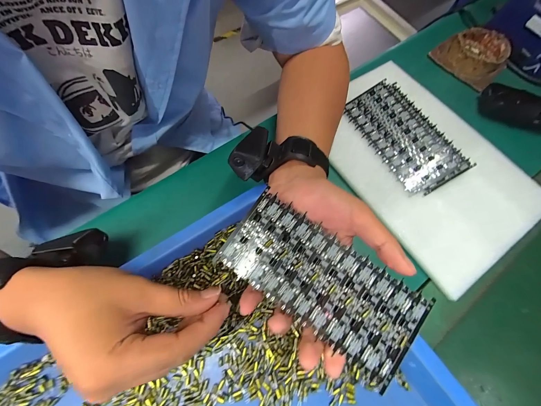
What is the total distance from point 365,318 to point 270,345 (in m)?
0.111

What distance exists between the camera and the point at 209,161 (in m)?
0.345

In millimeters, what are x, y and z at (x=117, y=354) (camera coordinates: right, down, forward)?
(-93, 92, 149)

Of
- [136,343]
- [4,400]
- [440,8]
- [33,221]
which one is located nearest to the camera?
[136,343]

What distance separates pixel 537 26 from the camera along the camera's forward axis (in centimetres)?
38.3

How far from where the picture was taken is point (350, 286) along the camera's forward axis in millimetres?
202

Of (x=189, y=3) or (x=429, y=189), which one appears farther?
(x=429, y=189)

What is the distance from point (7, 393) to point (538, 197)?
0.639 m

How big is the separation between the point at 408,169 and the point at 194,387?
13.95 inches

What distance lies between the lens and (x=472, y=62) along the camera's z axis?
40.1 centimetres

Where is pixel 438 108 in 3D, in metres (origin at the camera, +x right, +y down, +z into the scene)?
(0.316, -0.178, 0.463)

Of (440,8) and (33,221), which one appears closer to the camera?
(33,221)

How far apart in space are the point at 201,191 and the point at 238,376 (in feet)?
0.713

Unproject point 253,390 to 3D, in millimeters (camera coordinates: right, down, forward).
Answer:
(-17, 183, 240)

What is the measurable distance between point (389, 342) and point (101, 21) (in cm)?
34.5

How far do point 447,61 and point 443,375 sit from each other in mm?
466

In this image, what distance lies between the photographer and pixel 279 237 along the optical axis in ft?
0.710

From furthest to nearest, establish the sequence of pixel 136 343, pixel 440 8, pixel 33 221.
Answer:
1. pixel 440 8
2. pixel 33 221
3. pixel 136 343

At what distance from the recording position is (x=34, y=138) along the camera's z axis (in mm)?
259

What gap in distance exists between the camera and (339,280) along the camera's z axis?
0.204 meters

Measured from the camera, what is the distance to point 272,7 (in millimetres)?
270

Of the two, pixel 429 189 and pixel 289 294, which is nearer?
pixel 289 294

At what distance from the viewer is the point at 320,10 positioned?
0.295m
